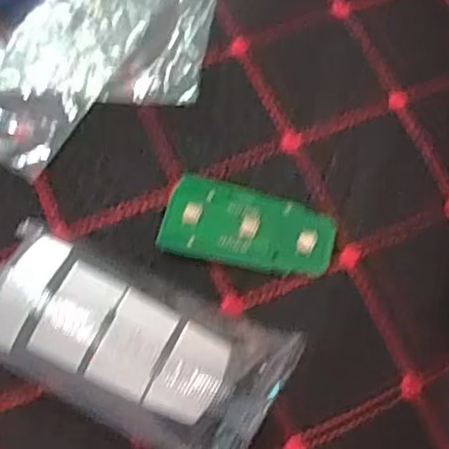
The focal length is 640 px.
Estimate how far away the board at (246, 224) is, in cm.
20.4
